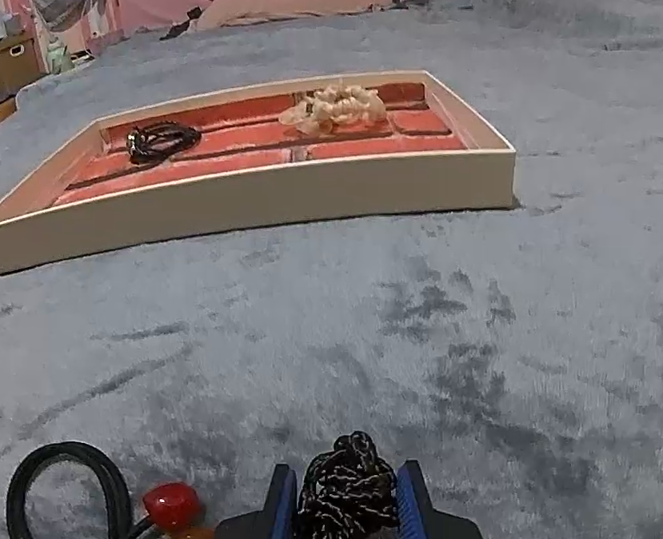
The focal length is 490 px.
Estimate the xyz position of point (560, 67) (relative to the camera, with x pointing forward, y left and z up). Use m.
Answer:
(0.626, -0.325, 0.308)

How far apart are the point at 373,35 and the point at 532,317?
861 millimetres

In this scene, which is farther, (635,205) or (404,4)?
(404,4)

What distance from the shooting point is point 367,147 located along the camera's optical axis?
1.190 ft

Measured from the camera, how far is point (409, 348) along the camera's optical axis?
183 mm

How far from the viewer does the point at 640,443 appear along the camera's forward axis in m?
0.136

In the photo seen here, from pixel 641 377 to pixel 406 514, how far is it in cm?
12.4

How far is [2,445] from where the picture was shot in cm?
15.5

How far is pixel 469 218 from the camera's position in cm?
26.0

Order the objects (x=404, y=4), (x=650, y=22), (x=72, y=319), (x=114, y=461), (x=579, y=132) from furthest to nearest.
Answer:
(x=404, y=4) → (x=650, y=22) → (x=579, y=132) → (x=72, y=319) → (x=114, y=461)

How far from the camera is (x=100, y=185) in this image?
14.76 inches

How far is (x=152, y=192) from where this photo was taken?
253mm

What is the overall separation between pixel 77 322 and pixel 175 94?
0.521m

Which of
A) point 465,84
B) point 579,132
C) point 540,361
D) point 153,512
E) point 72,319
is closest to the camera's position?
point 153,512

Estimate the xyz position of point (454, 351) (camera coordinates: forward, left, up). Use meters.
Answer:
(0.180, -0.046, -0.030)

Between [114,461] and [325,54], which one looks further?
[325,54]

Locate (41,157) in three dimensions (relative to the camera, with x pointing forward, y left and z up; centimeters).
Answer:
(50.8, 34.1, 14.7)

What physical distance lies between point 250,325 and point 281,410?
4.7 centimetres

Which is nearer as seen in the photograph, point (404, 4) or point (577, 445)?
point (577, 445)

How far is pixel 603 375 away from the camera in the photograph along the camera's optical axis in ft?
0.533

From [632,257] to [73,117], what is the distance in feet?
2.446

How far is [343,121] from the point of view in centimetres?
41.3
